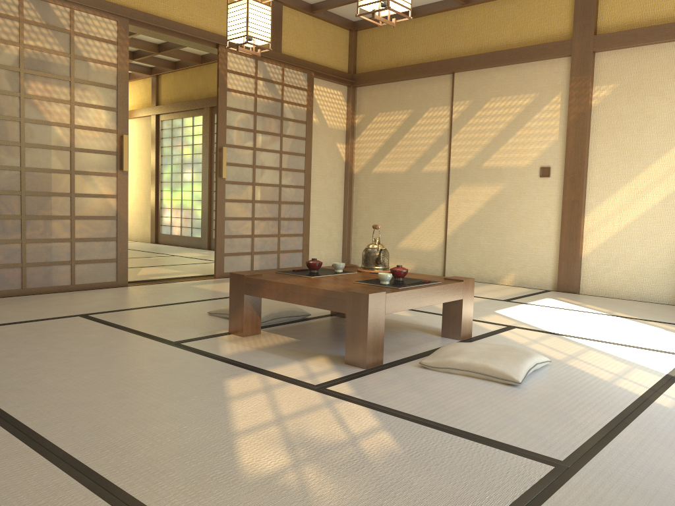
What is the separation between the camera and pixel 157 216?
10225mm

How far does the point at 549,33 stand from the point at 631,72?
886 mm

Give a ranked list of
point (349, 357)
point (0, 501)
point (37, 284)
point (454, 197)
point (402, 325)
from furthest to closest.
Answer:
1. point (454, 197)
2. point (37, 284)
3. point (402, 325)
4. point (349, 357)
5. point (0, 501)

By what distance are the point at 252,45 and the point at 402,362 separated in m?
2.40

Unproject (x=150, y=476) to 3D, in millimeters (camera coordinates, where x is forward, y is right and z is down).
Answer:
(1576, -504, 602)

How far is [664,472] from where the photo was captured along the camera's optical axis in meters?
1.70

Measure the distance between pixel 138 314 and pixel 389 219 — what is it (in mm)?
3802

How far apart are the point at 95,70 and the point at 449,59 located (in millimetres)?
3558

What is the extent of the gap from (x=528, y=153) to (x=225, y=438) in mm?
4821

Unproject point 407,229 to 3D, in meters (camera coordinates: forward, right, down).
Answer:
(6.82, 0.82, -0.27)

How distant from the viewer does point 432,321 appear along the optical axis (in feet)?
12.7

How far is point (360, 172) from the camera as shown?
23.8ft

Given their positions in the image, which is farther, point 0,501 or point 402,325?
point 402,325

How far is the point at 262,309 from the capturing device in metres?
3.69

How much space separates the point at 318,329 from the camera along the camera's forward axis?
11.6 ft

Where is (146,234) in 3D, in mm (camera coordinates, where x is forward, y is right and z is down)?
(10501, -3440, -337)

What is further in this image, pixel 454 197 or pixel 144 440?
pixel 454 197

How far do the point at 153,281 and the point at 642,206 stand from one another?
4.46m

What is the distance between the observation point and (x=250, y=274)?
3.25 meters

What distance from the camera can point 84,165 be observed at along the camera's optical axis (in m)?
4.72

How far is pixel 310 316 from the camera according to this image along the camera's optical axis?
12.9ft

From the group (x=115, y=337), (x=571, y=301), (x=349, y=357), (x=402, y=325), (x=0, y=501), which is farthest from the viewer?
(x=571, y=301)

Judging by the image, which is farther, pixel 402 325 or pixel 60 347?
pixel 402 325
